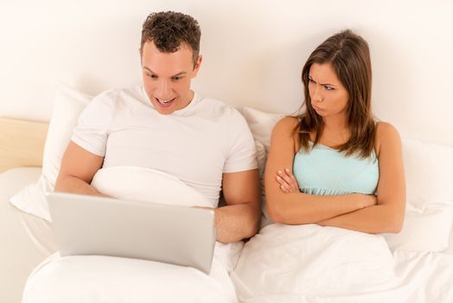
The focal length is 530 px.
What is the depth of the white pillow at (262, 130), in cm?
208.2
